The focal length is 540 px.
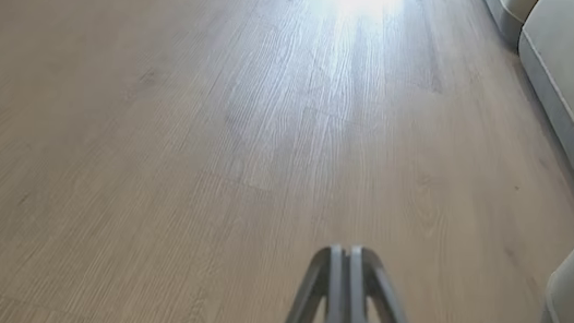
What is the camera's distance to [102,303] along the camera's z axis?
61.8cm

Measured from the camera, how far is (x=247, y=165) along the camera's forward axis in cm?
89.0

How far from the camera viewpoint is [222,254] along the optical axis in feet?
2.37

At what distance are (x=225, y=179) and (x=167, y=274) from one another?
0.700ft

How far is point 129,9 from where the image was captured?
3.950ft

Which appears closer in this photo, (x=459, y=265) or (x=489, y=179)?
(x=459, y=265)

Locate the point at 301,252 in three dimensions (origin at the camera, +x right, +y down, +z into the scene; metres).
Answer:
(0.021, 0.131, 0.767)

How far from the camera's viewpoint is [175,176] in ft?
2.71

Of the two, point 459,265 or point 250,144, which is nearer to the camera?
point 459,265

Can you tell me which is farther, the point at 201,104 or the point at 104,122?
the point at 201,104

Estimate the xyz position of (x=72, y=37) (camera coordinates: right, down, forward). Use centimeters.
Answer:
(-38.8, -22.4, 104.8)

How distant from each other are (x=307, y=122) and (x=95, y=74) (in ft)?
1.24

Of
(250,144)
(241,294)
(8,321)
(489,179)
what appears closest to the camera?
(8,321)

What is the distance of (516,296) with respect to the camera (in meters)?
0.81

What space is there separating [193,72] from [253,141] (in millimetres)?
218

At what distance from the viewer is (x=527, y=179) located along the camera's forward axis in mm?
1118

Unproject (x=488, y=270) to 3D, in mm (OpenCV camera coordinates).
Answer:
(331, 179, 842)

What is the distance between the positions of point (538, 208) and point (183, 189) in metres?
0.70

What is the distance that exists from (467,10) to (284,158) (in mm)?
1375

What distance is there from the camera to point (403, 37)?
1.56m

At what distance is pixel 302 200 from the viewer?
860mm

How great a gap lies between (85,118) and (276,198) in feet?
1.04

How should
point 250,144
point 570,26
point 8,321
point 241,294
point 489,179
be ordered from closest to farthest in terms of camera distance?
point 8,321, point 241,294, point 250,144, point 489,179, point 570,26
